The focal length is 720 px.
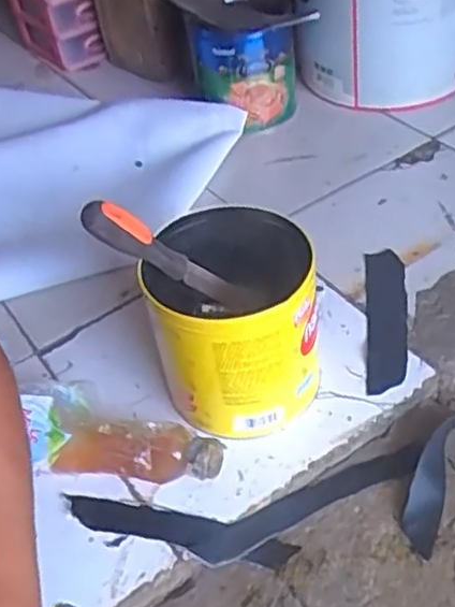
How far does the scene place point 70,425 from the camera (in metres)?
0.640

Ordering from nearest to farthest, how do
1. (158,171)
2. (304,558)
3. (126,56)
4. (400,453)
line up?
(304,558) < (400,453) < (158,171) < (126,56)

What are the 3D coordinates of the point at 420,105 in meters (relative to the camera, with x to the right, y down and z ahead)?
(0.277, -0.284, 1.008)

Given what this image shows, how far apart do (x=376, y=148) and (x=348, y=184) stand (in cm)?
12.2

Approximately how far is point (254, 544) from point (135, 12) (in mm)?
847

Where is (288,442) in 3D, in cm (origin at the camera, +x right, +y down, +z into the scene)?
(5.5, 12.5, 64.9)

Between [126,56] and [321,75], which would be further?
[126,56]

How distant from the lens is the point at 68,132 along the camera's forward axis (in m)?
1.008

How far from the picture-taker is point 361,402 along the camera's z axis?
2.202 ft

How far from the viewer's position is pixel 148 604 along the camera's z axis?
1.905ft

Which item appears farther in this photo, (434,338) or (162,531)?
(434,338)

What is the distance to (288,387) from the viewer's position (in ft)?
2.073

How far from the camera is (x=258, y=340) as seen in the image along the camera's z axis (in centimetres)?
57.0

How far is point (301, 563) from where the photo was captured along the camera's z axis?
0.584m

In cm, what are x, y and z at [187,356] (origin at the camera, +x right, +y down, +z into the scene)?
(-3.3, 4.4, 60.1)

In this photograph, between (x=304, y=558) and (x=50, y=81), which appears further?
(x=50, y=81)

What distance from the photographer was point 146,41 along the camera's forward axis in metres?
1.130

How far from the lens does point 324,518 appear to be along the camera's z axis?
24.10 inches

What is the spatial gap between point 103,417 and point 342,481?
0.719 feet

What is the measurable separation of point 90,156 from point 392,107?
42.8 centimetres

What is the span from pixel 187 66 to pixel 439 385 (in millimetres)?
682

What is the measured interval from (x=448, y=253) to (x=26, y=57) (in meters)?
0.877

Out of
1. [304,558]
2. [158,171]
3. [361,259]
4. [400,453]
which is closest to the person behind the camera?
[304,558]
